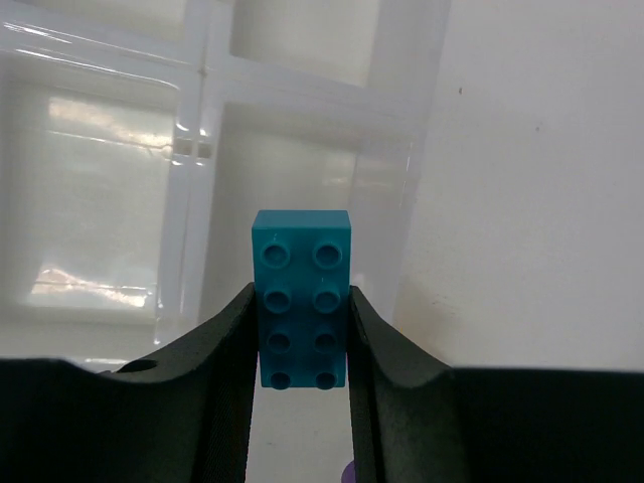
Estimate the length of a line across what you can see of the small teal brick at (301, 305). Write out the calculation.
True size ≈ 6.2 cm
Opposite edges: (301, 210), (301, 386)
Size in pixels = 386 − 210 = 176 px
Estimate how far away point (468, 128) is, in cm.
30.3
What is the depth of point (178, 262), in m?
0.192
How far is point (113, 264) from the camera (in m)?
0.255
